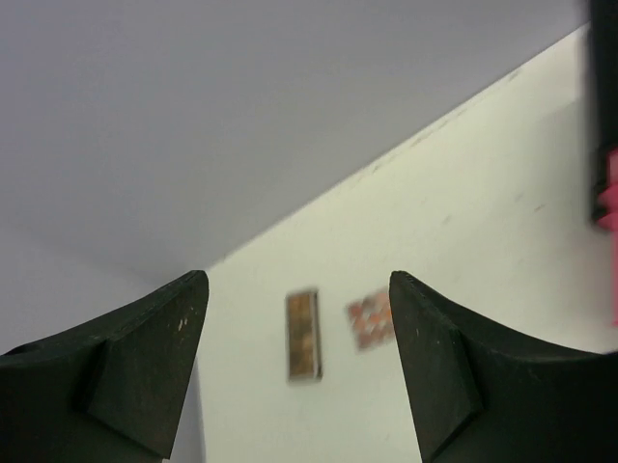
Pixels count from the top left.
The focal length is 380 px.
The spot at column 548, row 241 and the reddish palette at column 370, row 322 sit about 231 millimetres from each other.
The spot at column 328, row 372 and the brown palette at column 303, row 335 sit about 64 millimetres from each other.
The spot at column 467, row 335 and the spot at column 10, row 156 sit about 562 millimetres from each other.
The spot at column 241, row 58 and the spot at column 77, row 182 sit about 281 millimetres from each other.
